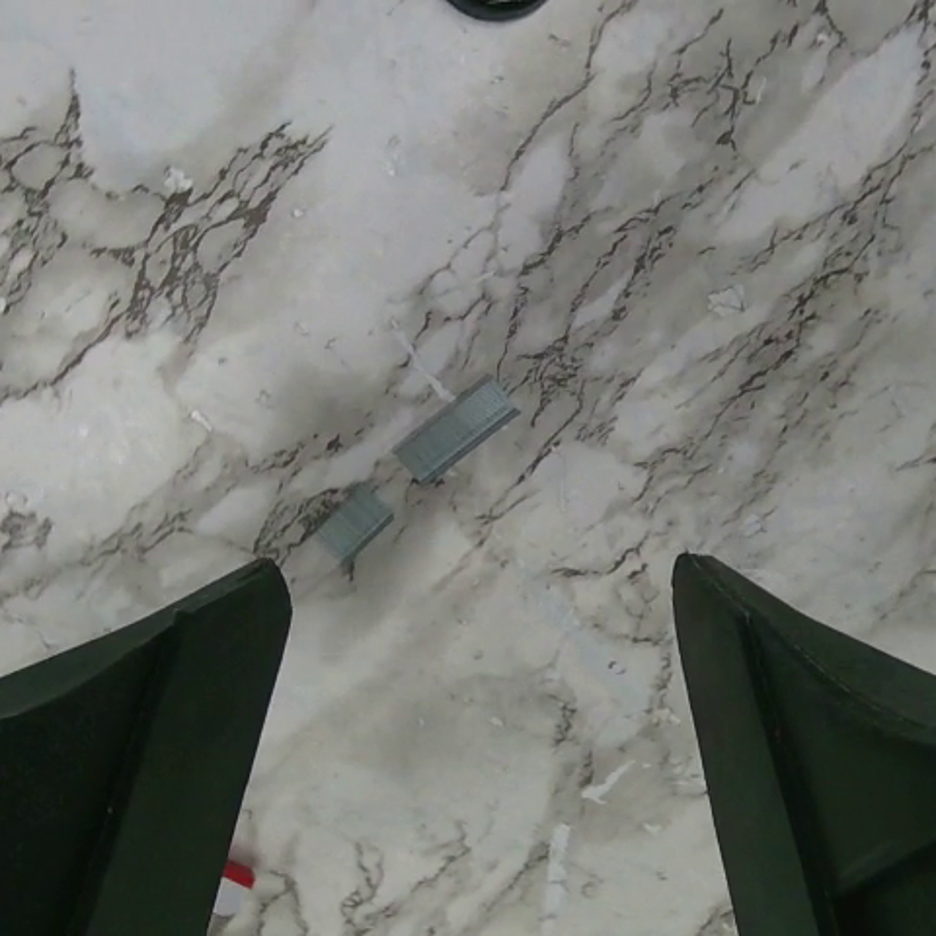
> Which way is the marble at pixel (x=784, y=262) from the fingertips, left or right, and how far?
right by 8.4 cm
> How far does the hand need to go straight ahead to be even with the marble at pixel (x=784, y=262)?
10.4 cm
